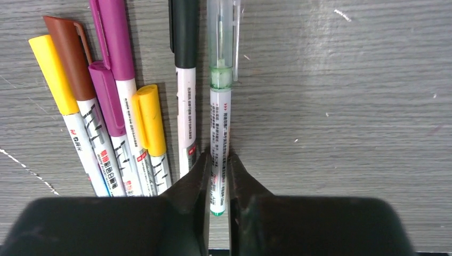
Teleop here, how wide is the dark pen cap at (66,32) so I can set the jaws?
14 mm
